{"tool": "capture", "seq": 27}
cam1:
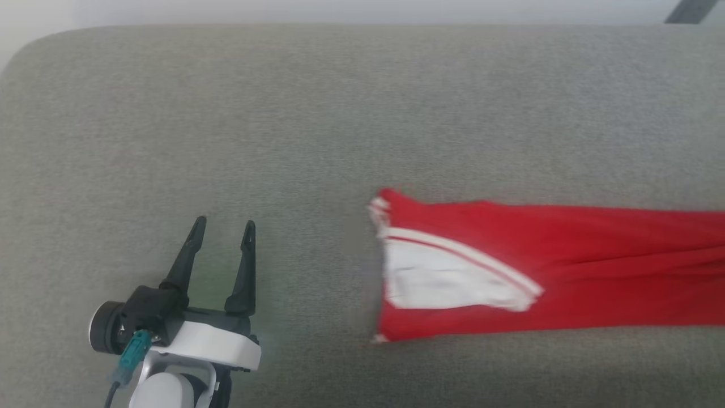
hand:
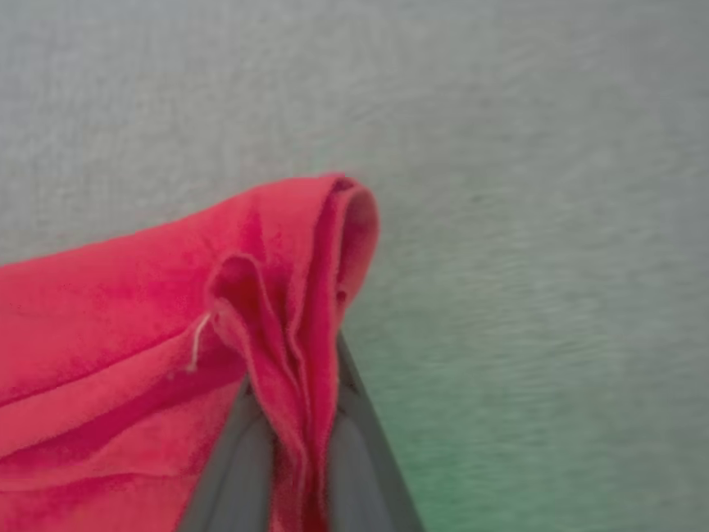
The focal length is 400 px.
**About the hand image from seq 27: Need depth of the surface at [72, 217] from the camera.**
Seen from the camera, the surface at [72, 217] lies at a depth of 140 millimetres.

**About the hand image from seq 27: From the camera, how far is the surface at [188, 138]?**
Looking through the camera, the surface at [188, 138] is about 149 millimetres away.

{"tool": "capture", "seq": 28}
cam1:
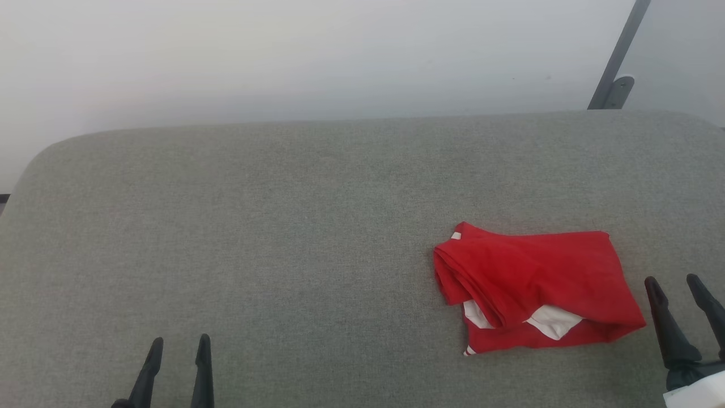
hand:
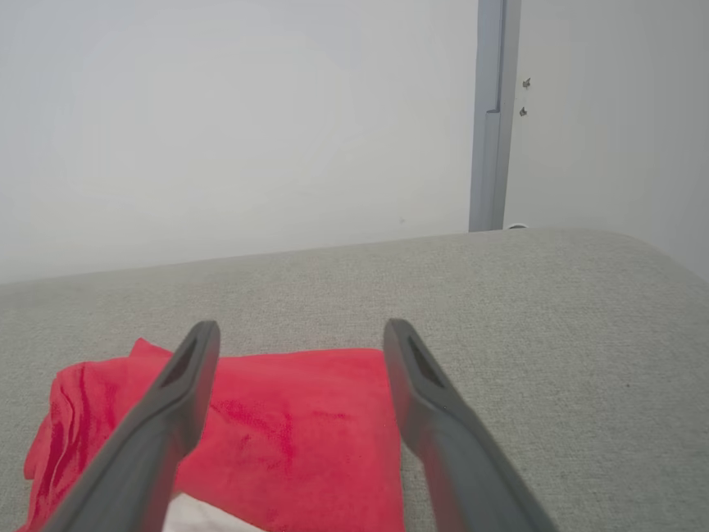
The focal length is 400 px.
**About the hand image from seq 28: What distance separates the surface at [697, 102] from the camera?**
The camera depth at the surface at [697, 102] is 621 millimetres.

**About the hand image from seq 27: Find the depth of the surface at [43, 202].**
Measured from the camera, the surface at [43, 202] is 142 millimetres away.

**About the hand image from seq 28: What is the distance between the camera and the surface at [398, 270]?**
Seen from the camera, the surface at [398, 270] lies at a depth of 421 millimetres.

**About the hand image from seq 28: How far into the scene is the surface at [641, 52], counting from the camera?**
Looking through the camera, the surface at [641, 52] is about 582 millimetres away.

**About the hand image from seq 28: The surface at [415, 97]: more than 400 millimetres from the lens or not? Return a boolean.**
true

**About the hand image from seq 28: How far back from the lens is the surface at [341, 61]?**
The distance between the camera and the surface at [341, 61] comes out to 559 millimetres.

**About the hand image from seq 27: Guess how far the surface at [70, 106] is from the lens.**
The camera depth at the surface at [70, 106] is 155 millimetres.

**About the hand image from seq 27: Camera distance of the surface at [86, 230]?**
Along the camera's viewing axis, the surface at [86, 230] is 139 millimetres out.

